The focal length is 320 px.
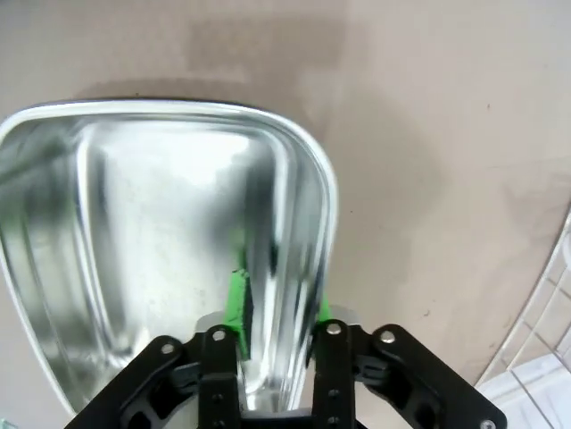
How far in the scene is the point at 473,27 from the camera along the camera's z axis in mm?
118

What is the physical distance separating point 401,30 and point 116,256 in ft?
0.59

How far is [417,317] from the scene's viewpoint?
0.595ft

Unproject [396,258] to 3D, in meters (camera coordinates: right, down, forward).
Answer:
(0.058, 0.020, 0.164)

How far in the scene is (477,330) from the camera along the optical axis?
7.48 inches

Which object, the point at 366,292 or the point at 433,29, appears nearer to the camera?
the point at 433,29

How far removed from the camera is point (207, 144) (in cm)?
13.7

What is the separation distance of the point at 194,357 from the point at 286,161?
0.287 feet

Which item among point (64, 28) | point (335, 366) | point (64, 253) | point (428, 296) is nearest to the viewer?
point (335, 366)

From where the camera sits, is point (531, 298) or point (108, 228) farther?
point (531, 298)

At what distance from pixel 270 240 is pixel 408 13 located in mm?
125

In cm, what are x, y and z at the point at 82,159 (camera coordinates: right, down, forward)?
(-10.0, -3.1, 13.7)

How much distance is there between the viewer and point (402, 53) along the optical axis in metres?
0.12

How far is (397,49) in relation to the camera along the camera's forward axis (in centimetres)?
12.4

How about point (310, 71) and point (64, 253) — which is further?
point (64, 253)

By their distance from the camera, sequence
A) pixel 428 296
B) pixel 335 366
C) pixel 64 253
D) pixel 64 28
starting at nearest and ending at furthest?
1. pixel 335 366
2. pixel 64 28
3. pixel 64 253
4. pixel 428 296

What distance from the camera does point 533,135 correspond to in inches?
5.47

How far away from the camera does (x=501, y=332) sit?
0.635 feet

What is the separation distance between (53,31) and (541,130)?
0.27 metres

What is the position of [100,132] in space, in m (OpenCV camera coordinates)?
(-0.087, -0.042, 0.132)

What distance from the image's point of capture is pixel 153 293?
0.543 feet

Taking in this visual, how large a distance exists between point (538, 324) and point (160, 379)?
26.6 centimetres

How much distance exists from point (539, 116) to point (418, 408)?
0.532 feet
